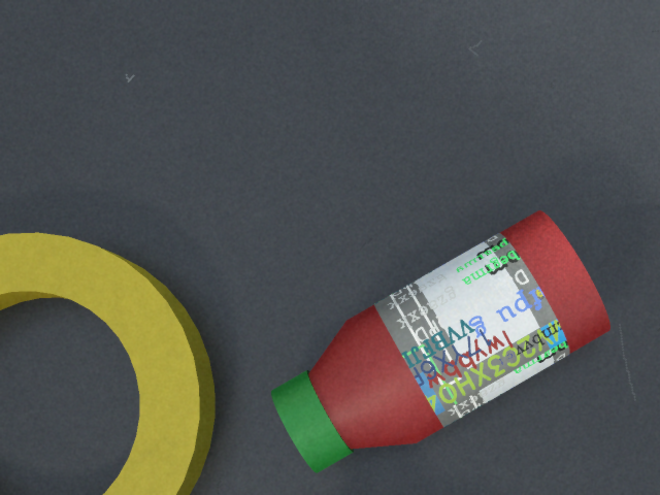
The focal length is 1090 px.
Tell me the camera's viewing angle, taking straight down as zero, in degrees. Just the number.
10
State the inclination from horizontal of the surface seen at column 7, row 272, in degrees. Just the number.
0
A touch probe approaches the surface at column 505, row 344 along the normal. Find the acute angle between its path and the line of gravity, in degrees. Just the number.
27
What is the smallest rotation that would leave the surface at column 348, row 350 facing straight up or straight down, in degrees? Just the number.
45
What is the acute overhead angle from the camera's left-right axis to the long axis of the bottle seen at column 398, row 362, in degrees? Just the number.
29
